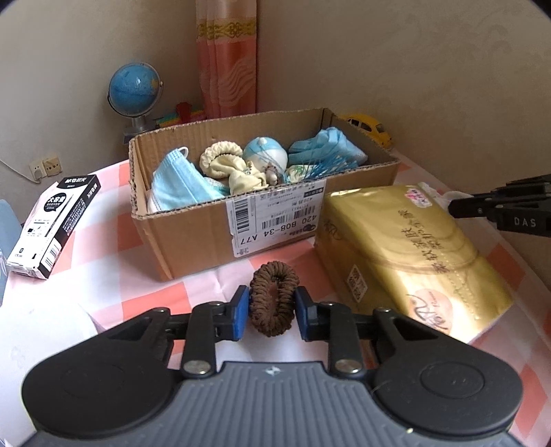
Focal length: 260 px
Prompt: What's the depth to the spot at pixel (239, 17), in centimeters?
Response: 53.9

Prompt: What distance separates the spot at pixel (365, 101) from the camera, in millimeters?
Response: 403

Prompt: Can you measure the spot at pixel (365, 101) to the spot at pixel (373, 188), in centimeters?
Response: 31.4

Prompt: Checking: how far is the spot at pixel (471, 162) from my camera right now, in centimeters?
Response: 26.5

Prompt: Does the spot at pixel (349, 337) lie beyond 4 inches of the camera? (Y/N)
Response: N

